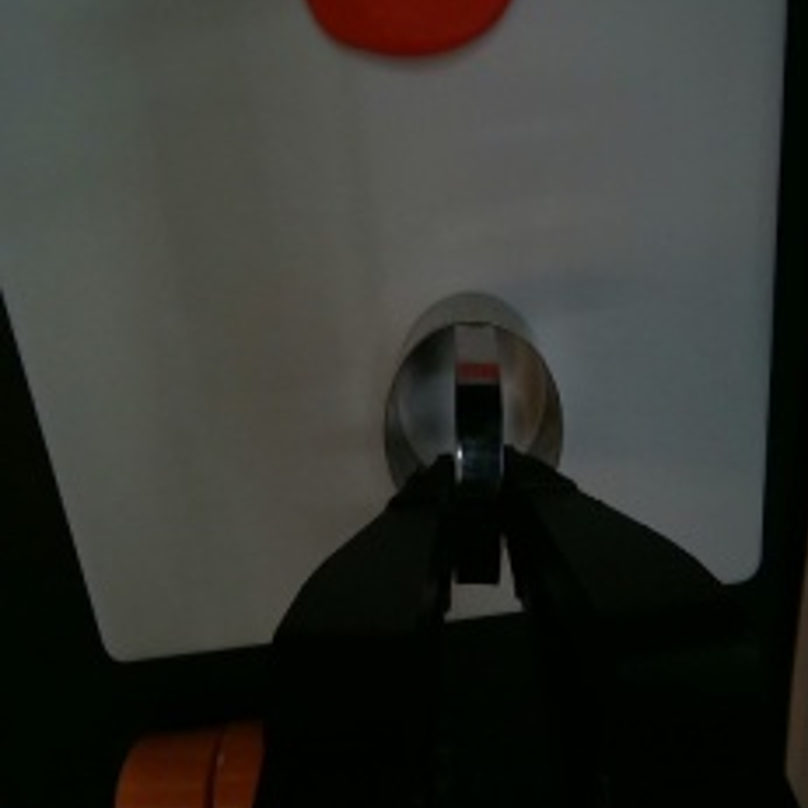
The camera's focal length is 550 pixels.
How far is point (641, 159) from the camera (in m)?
0.19
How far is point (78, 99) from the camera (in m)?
0.19
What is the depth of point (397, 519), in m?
0.11
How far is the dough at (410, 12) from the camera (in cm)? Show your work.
Actual size ~ 6.3 cm
Endpoints: (313, 12), (501, 12)
Apparent size = 501 - 313 = 188 px
Depth = focal length * actual size / apparent size = 550 * 6.3 / 188 = 18.4 cm
